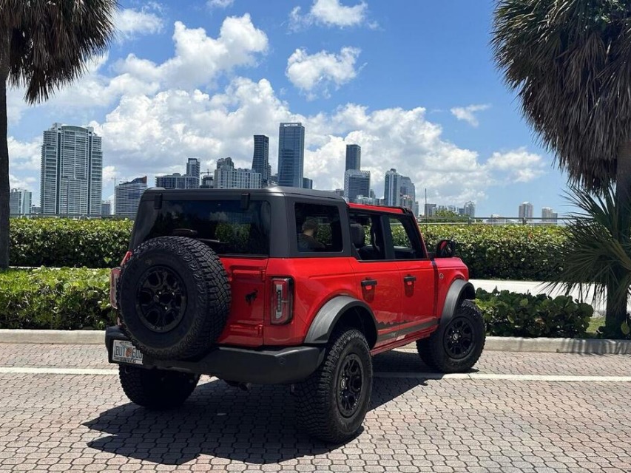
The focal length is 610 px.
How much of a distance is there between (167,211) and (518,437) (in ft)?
11.0

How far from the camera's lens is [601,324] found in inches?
409

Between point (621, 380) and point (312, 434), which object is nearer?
point (312, 434)

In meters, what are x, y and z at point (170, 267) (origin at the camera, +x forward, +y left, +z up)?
(4.26, 1.01, -0.22)

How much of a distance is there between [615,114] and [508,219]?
11684 millimetres

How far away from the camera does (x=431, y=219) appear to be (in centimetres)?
2529

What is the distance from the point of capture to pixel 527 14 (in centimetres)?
1016

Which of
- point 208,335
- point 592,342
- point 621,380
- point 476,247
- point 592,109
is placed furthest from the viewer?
point 476,247

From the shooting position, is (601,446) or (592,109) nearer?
(601,446)

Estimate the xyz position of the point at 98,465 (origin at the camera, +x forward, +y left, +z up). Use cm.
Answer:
(416, 148, -156)

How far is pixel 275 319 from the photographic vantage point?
4302mm

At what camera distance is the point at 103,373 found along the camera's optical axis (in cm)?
668

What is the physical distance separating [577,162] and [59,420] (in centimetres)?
926

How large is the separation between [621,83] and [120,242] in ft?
42.9

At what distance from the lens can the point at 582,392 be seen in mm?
6380

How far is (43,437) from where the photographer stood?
15.3 feet

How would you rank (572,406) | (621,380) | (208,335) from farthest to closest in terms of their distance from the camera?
(621,380)
(572,406)
(208,335)

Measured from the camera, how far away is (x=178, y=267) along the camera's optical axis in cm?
423

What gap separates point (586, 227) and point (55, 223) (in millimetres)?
14578

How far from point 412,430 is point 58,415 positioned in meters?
3.00

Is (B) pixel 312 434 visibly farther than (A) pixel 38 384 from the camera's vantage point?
No

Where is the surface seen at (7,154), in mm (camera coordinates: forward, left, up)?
(11340, 5730, 1518)

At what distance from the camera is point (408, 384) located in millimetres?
6518
